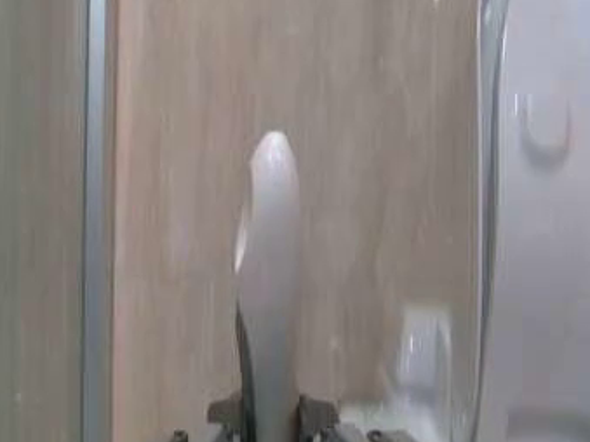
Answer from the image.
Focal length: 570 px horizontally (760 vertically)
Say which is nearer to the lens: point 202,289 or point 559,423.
point 559,423
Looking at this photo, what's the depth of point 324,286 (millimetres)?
about 750 mm
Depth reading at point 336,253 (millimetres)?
about 751 mm
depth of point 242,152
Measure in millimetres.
about 756 mm
